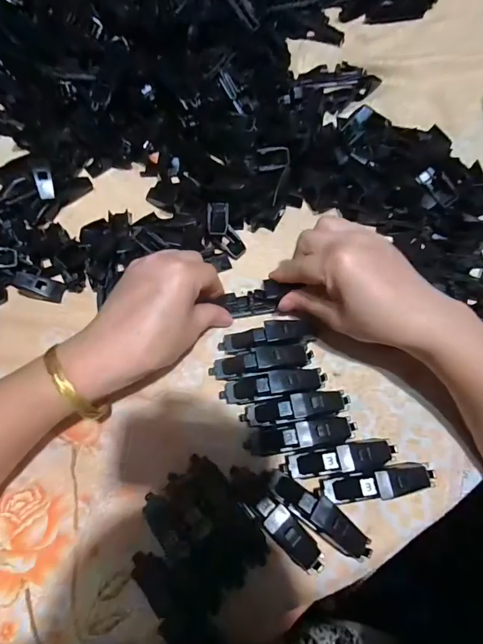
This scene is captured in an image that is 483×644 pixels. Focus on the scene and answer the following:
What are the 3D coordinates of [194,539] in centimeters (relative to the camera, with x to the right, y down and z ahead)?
(-3.2, 14.9, 24.1)

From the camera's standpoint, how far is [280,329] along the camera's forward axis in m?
0.280

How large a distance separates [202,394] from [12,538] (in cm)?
16.3

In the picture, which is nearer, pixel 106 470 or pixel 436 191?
pixel 106 470

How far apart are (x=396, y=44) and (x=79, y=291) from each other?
467 mm

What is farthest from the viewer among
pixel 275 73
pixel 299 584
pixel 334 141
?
pixel 275 73

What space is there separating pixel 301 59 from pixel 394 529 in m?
0.494

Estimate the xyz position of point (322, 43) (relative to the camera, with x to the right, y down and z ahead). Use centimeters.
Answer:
(9.7, -33.6, 42.2)

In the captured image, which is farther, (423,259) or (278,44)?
(278,44)

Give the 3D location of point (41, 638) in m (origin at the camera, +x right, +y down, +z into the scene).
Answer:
(-0.127, 0.202, 0.223)

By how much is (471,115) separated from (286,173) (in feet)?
0.757

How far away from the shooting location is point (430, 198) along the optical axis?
32.6 cm

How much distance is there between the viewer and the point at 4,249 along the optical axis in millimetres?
313

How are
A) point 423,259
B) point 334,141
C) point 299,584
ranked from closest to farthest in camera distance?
point 299,584, point 423,259, point 334,141

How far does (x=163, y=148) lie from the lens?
36.3 centimetres

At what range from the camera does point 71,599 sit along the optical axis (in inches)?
9.11

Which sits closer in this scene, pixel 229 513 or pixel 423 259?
pixel 229 513

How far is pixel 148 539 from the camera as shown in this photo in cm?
24.1

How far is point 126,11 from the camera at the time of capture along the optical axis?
14.75 inches

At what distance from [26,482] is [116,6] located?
1.542 ft

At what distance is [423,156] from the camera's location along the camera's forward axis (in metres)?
0.333

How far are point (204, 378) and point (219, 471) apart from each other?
7.1cm

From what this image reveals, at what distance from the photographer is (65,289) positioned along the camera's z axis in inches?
12.53
